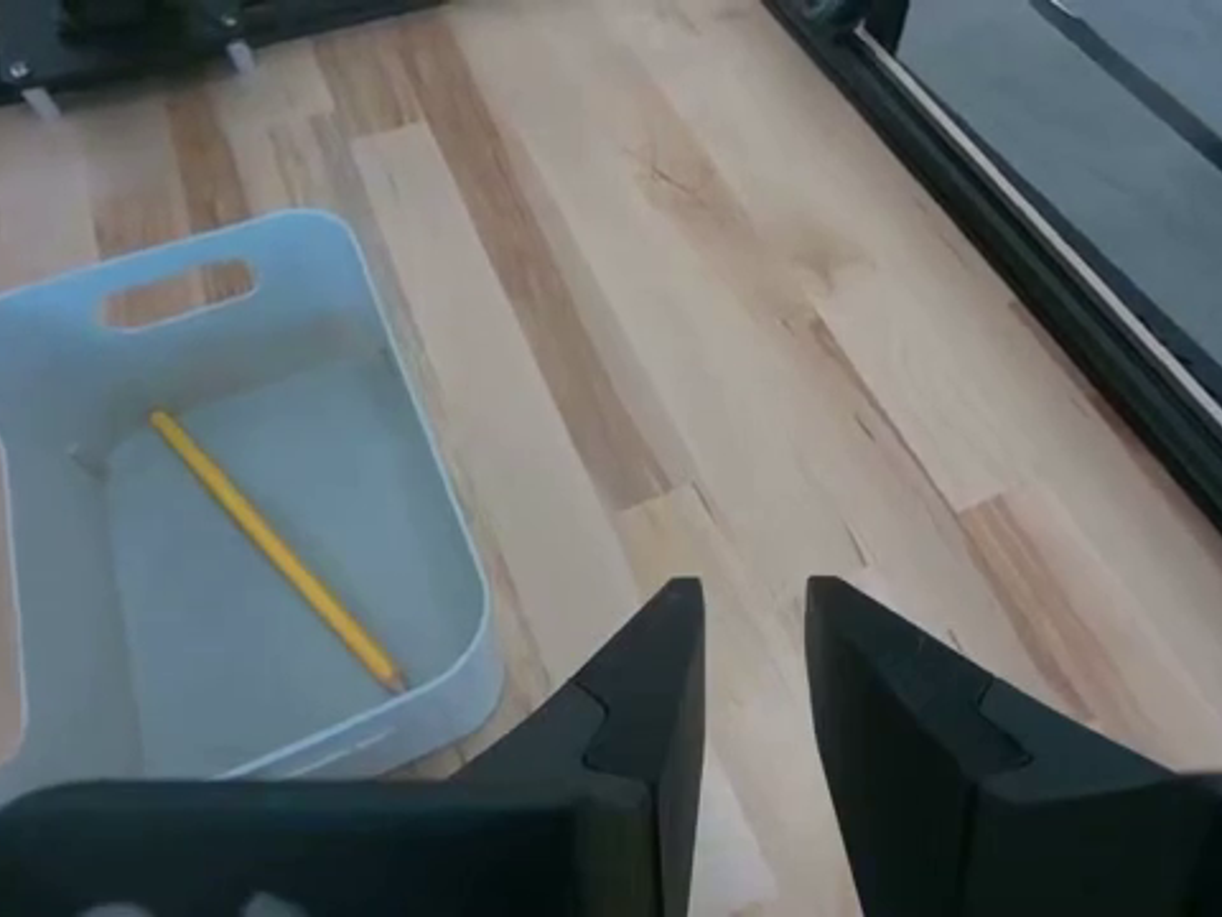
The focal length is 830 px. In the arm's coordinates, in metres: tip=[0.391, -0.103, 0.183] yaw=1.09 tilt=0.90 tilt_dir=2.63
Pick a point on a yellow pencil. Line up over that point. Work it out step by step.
Yellow pencil: at (276, 554)
Where the gripper would land: (684, 822)
Gap right in the picture ~ -0.159 m
Gap up in the picture ~ 0.094 m
Picture right, in the arm's axes = (cos(yaw), sin(yaw)) = (cos(1.09), sin(1.09)) = (0.462, 0.887)
Picture up, in the arm's axes = (-sin(yaw), cos(yaw)) = (-0.887, 0.462)
Move = gap right * picture right + gap up * picture up = -0.159 * (0.462, 0.887) + 0.094 * (-0.887, 0.462) = (-0.157, -0.098) m
Goal = tip + move = (0.391, -0.103) + (-0.157, -0.098) = (0.234, -0.201) m
Distance to move = sqrt((-0.157)**2 + (-0.098)**2) = 0.185 m
Lined up to begin with (within 0.02 m)? 0.185 >= 0.02, so no
